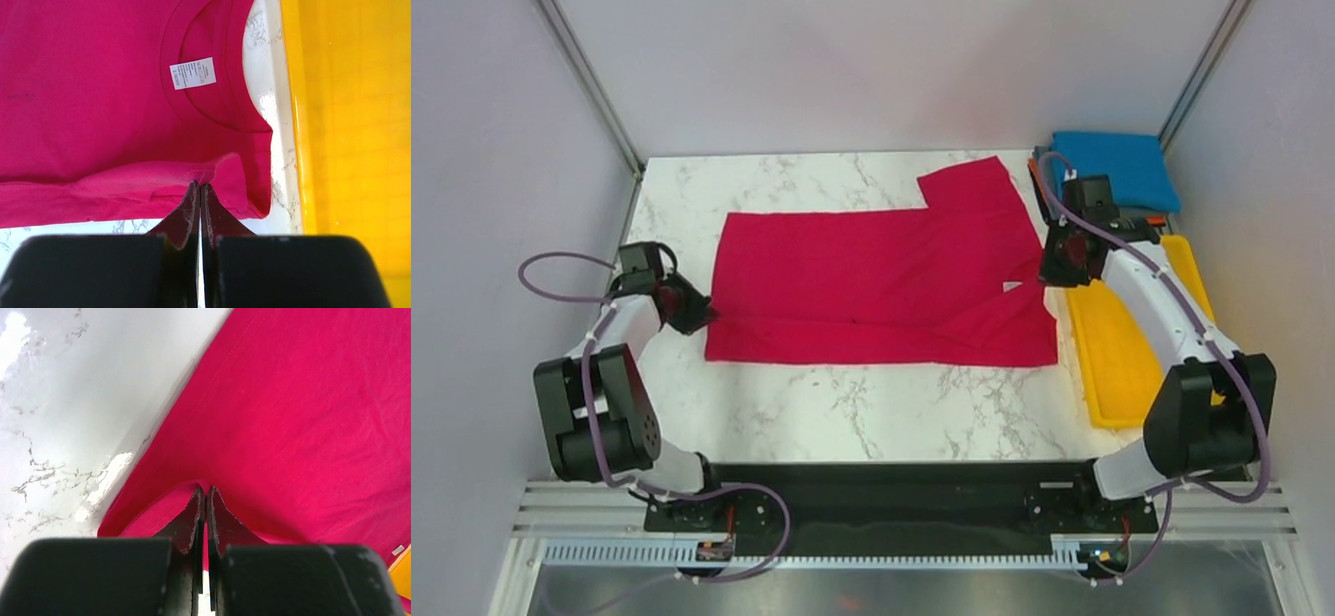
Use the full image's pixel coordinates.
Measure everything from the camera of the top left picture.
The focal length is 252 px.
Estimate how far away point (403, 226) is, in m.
0.274
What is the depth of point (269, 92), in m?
0.251
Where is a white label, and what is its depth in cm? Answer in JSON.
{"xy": [191, 73], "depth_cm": 25.2}
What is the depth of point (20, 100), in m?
0.290
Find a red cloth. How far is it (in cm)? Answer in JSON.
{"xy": [115, 95], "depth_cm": 26.9}
